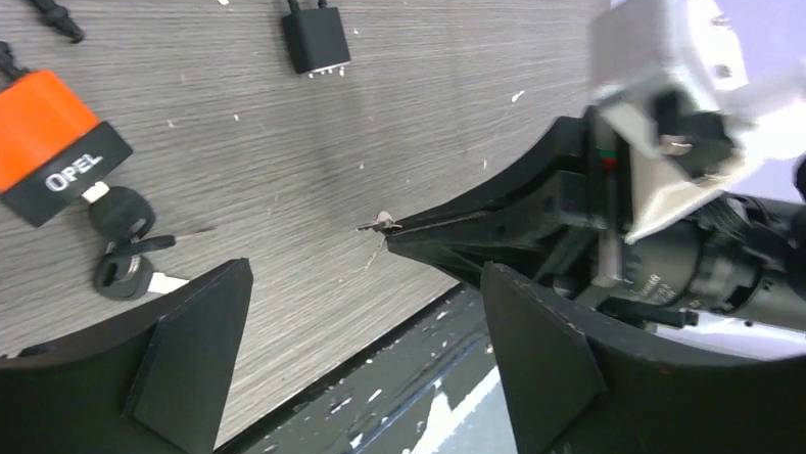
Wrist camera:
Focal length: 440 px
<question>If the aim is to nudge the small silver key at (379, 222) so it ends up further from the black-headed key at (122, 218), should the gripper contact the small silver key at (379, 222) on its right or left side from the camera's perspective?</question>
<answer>left</answer>
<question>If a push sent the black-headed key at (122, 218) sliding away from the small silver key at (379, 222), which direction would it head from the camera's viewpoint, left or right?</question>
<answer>left</answer>
